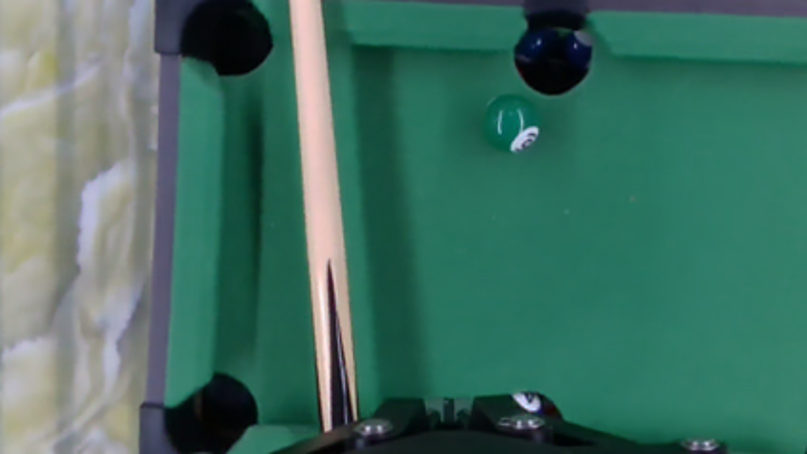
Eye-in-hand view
[request] Please check if the green ball's width goes beyond 1 centimeter. True or false?
[reply] True.
[request] Please estimate how far the wooden cue stick at 319,153 lies from the green ball at 514,130. Answer in centimeters. A rough figure will do.
[reply] Around 8 centimeters.
[request] What depth would a depth sensor at the camera report for the wooden cue stick, in centimeters? A rough figure will do.
[reply] Around 37 centimeters.
